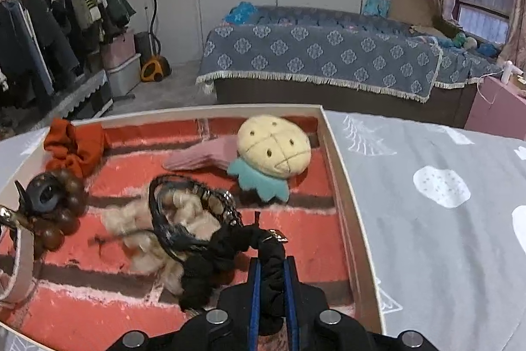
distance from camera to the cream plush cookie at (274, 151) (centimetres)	19.7
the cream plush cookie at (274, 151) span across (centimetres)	5.5
